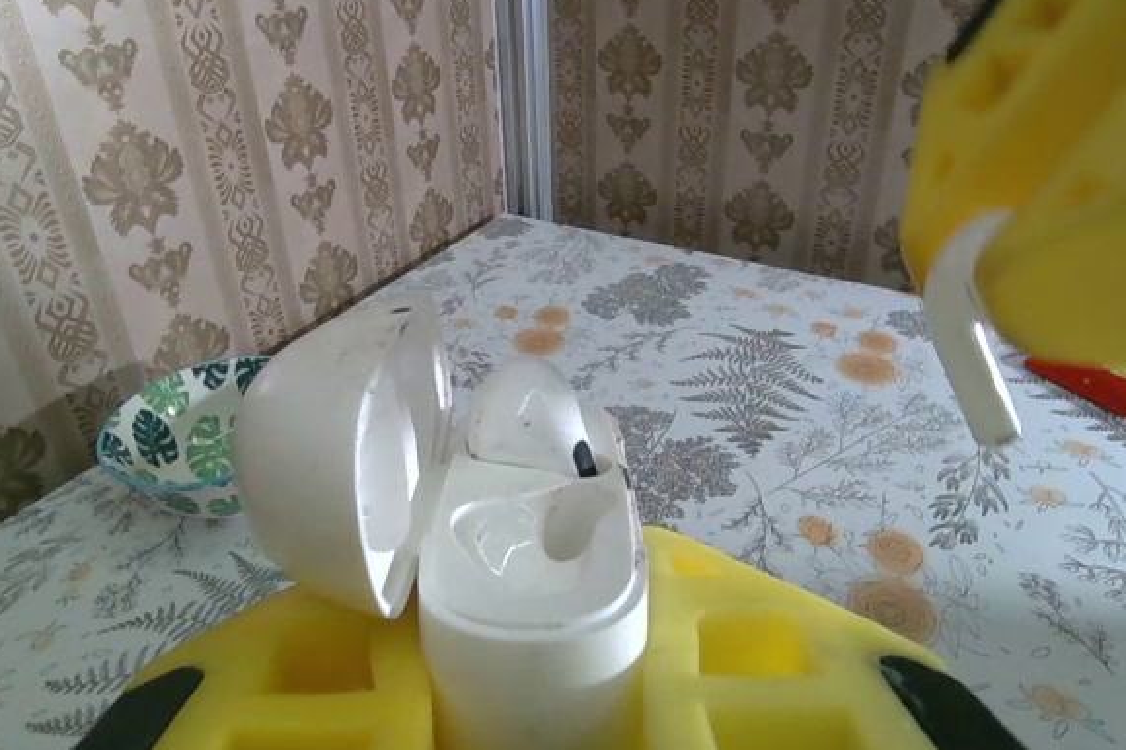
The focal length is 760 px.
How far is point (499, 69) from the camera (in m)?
0.79
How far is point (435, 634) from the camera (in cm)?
6.1
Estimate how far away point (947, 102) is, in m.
0.11
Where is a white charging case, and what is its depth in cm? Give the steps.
Position in the image: (528, 591)
Edges: (306, 335), (628, 701)
Span in pixels = sqrt((628 - 306)^2 + (701 - 335)^2) = 487 px
True span: about 4.3 cm
Distance from the camera = focal length * true span / span in pixels = 760 * 4.3 / 487 = 6.7 cm
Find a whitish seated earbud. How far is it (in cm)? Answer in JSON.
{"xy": [528, 415], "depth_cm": 8.4}
